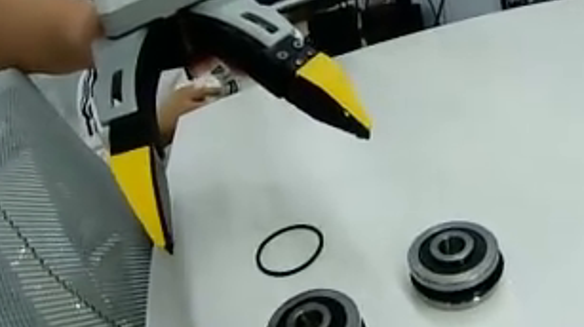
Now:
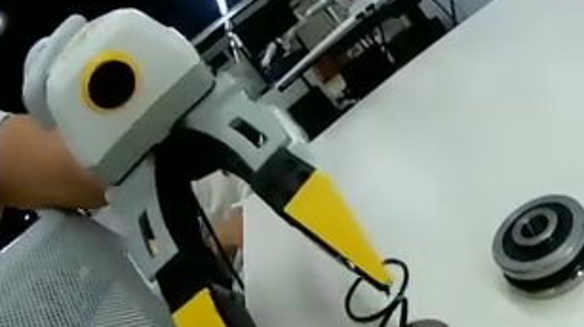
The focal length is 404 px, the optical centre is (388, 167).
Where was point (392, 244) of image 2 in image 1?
[315, 210]
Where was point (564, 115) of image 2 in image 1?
[509, 151]
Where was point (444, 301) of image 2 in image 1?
[351, 279]
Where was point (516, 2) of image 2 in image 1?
[503, 26]
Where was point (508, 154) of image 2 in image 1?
[447, 168]
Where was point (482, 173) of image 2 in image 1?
[417, 176]
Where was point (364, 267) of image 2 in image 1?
moved
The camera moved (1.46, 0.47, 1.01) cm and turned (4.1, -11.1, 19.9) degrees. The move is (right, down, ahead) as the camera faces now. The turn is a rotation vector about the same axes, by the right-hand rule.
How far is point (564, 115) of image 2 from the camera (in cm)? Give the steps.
In image 1: (509, 151)
Lens distortion: too large to triangulate
Estimated depth ≈ 24.1 cm
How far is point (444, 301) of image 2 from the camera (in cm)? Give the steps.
In image 1: (351, 279)
Lens distortion: too large to triangulate
Estimated depth ≈ 18.0 cm
